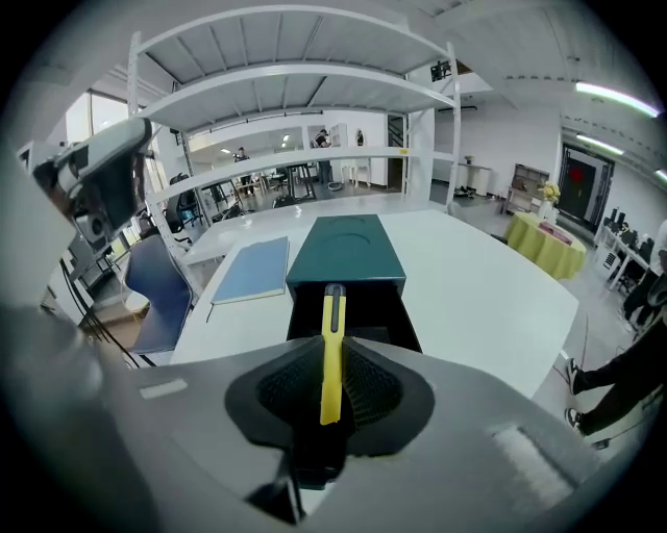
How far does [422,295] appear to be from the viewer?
243 millimetres

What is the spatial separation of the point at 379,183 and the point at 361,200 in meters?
2.733

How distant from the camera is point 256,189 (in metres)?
4.551

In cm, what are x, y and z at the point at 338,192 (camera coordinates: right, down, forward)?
(11.2, -161.9, 347.5)

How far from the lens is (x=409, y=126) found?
1166mm

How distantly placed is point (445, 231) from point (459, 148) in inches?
42.09

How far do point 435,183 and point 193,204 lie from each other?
6.987 meters

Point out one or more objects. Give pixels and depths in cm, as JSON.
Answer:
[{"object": "light blue booklet", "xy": [250, 270], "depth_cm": 32.6}, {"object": "dark teal box", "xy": [345, 250], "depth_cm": 24.3}]

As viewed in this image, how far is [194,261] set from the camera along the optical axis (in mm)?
683

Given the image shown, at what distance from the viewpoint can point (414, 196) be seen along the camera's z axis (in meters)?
1.484

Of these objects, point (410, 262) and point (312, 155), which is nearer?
point (410, 262)

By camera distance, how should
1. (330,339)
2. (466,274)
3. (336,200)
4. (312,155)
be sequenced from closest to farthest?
(330,339) < (466,274) < (312,155) < (336,200)

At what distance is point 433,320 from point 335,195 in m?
3.421

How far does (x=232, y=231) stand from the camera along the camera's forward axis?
2.941 ft

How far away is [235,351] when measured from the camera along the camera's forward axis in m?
0.178

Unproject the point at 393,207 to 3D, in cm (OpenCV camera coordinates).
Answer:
(45.7, -41.1, 111.9)

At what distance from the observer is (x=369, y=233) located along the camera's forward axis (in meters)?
0.288

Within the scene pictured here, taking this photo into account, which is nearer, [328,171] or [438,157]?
[438,157]
